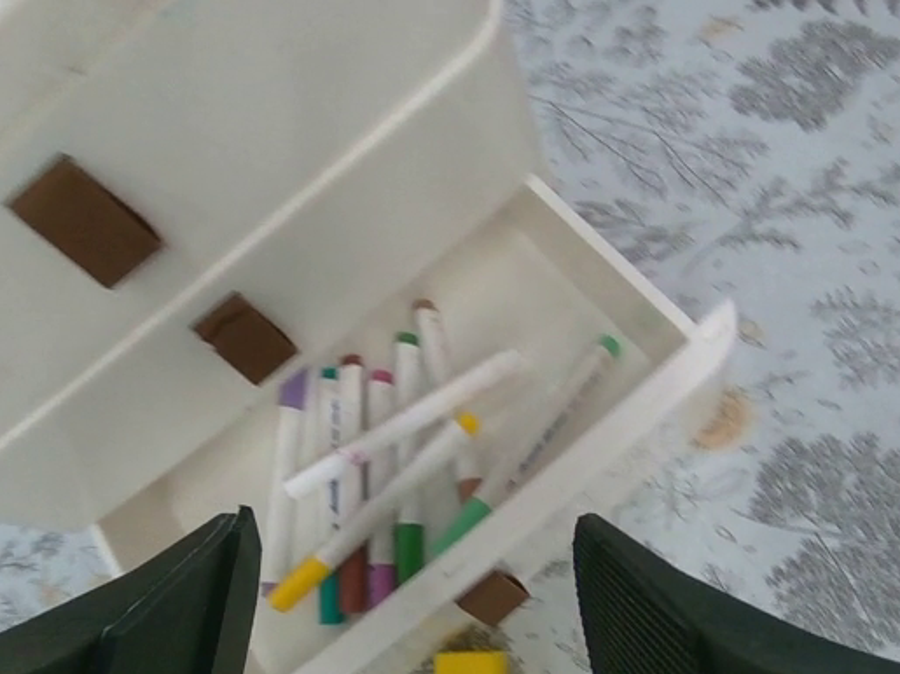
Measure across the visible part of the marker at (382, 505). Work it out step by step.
Real size ≈ 12.3 cm
Edges: (275, 609), (474, 418)
Size in the image = sqrt((474 - 275)^2 + (609 - 418)^2) = 276 px
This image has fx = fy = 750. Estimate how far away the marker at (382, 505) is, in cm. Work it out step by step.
Depth = focal length * real size / size in the image = 750 * 12.3 / 276 = 33.4 cm
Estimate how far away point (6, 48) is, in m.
0.157
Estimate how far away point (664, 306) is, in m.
0.268
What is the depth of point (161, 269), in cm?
22.7
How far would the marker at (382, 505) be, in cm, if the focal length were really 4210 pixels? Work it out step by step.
Depth = focal length * real size / size in the image = 4210 * 12.3 / 276 = 187.6 cm
